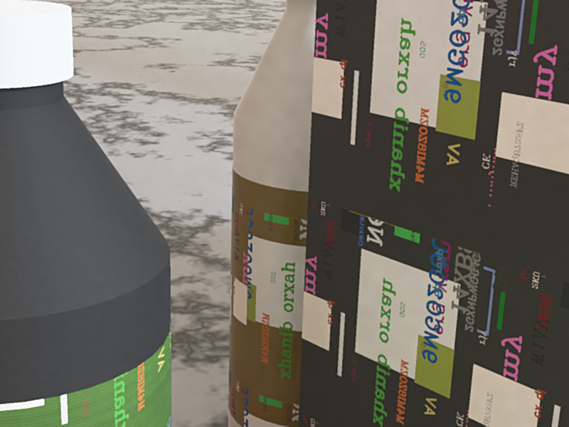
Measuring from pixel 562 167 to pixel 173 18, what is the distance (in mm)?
1465

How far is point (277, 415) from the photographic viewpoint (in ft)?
1.04

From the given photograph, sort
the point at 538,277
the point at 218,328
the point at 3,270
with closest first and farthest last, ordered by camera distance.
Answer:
1. the point at 3,270
2. the point at 538,277
3. the point at 218,328

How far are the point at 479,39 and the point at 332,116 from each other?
52 millimetres

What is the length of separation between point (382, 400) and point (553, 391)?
56 millimetres

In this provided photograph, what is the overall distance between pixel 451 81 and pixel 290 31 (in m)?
0.08

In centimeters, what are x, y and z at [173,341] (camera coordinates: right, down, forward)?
(-5.0, 5.7, 42.6)

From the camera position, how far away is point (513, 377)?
0.748ft

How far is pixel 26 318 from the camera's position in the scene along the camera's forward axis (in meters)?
0.17

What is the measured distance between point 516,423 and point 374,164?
0.241ft

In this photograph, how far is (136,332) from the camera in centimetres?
18.6

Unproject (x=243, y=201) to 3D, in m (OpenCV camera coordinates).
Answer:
(-0.013, -0.004, 0.306)

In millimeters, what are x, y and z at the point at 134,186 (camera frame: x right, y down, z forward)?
(-104, -19, 657)

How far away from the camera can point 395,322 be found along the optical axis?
253mm

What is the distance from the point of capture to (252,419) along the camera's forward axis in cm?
32.4

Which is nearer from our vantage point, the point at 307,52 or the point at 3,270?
the point at 3,270

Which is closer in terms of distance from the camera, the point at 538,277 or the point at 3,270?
the point at 3,270

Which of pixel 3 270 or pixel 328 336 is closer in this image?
pixel 3 270

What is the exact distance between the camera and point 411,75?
0.765 ft

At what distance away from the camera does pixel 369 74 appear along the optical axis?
0.24 meters

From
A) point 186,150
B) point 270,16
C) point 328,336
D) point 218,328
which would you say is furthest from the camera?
point 270,16

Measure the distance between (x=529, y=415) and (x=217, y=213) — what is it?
395 millimetres

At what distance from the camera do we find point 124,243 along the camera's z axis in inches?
7.30
